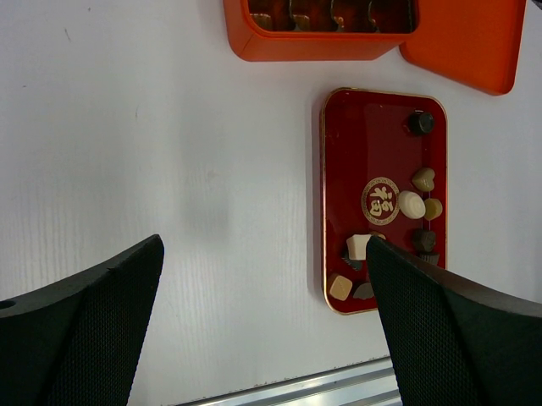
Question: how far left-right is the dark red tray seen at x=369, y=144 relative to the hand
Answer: Estimate: 0.116 metres to the right.

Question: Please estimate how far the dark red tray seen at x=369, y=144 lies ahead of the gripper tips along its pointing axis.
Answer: 0.210 metres from the fingertips.

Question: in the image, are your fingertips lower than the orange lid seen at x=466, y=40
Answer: Yes.

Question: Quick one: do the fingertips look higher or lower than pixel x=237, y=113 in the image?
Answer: In the image, the fingertips appear lower than pixel x=237, y=113.

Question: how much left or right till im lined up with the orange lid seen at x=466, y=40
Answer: Roughly 0.255 metres to the right for the orange lid seen at x=466, y=40.

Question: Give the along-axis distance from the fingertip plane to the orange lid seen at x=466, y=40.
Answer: Something like 0.347 metres.

